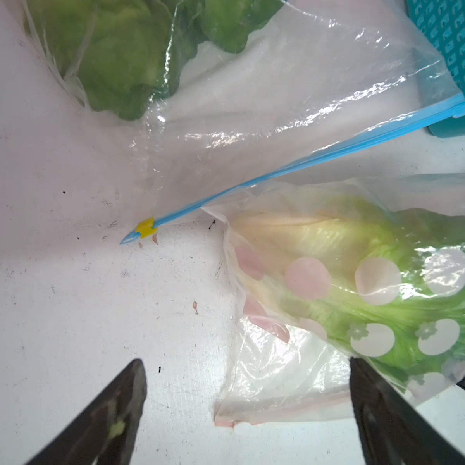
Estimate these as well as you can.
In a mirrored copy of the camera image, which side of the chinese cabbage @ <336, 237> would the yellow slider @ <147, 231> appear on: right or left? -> right
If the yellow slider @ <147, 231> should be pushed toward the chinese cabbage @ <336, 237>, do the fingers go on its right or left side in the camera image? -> left
